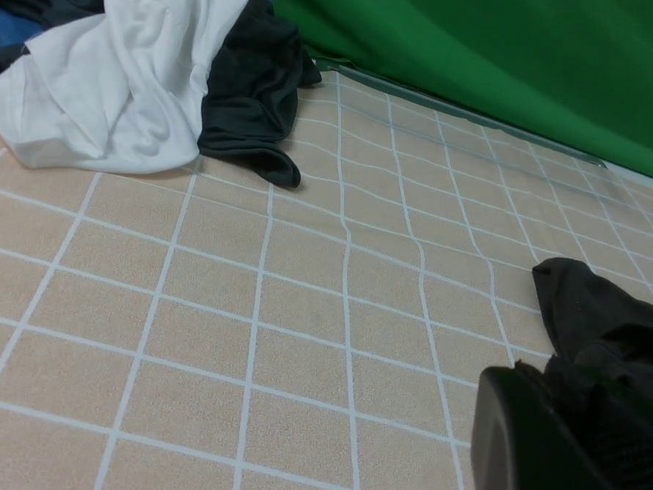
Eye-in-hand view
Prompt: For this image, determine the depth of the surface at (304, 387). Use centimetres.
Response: approximately 29.2 cm

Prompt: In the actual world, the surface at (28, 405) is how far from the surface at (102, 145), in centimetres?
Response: approximately 17.3 cm

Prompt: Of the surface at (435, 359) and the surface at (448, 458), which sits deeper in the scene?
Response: the surface at (435, 359)

